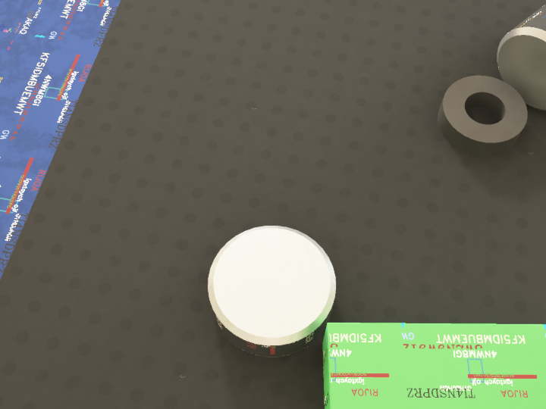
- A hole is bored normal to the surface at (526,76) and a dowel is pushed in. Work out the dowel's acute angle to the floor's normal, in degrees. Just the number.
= 90
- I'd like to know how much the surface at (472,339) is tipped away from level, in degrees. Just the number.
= 0
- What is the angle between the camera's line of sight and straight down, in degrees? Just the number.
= 29
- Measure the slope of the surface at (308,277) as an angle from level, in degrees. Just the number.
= 0
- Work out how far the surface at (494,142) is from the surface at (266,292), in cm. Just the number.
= 21.7
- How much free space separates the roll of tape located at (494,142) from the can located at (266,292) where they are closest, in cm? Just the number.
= 15.2
